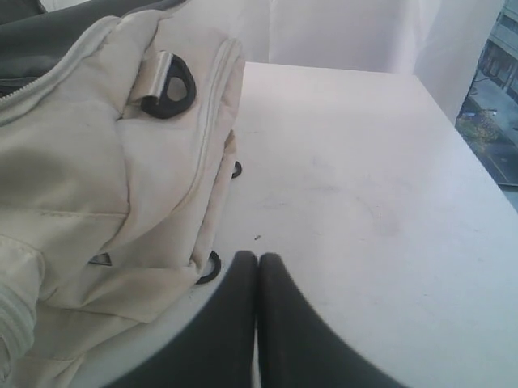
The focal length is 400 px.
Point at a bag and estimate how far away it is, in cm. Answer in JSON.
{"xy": [116, 170], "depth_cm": 18.8}
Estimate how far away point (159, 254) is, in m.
0.258
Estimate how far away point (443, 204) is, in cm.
41.9
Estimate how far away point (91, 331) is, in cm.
27.0
